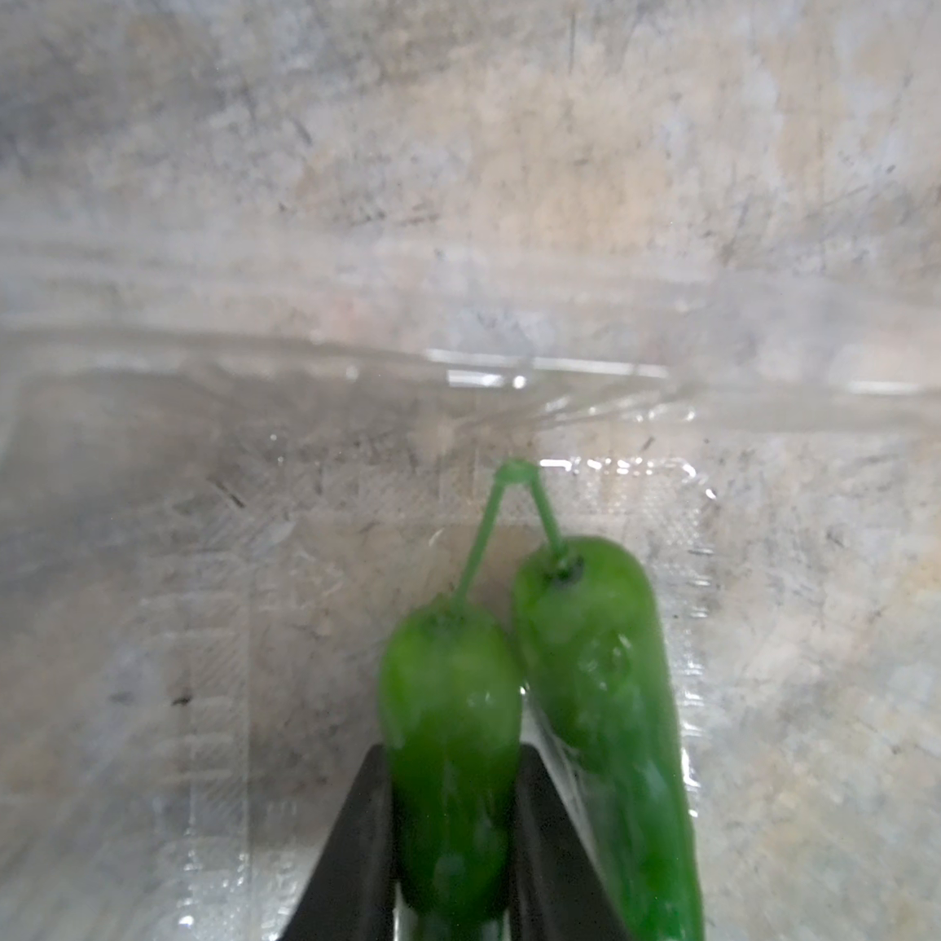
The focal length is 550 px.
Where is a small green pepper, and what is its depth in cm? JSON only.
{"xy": [586, 686], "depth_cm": 8.4}
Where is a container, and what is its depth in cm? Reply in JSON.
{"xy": [85, 489], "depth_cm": 8.6}
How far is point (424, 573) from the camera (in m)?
0.097
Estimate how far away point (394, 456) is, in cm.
9.4
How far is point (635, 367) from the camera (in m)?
0.100
